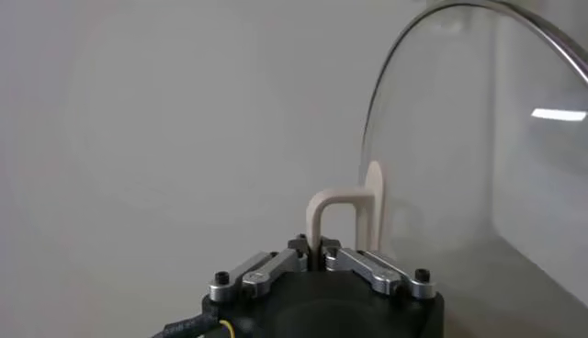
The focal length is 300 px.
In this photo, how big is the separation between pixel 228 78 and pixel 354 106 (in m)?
0.259

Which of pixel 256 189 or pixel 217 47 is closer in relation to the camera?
pixel 217 47

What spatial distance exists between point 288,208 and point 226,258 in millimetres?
200

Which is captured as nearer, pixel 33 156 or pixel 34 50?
pixel 34 50

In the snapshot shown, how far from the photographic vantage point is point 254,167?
25.60 inches

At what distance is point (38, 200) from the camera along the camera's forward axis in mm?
721

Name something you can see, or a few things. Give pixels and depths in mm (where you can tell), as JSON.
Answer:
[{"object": "cover", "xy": [479, 174]}, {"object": "handle", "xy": [341, 213], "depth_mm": 659}]

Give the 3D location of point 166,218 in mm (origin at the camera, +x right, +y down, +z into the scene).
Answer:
(-304, 108, 702)

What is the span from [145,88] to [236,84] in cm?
19.8

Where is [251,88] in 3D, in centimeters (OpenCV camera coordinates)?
(-9.2, -16.8, 61.0)

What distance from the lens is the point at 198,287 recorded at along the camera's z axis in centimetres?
74.1

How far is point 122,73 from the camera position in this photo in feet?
2.064

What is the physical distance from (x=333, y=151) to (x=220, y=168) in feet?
0.810

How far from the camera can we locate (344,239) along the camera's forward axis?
0.670m

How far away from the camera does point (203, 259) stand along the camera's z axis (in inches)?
28.31

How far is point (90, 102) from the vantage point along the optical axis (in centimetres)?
65.1

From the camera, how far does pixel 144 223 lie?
2.329ft

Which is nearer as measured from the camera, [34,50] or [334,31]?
[334,31]
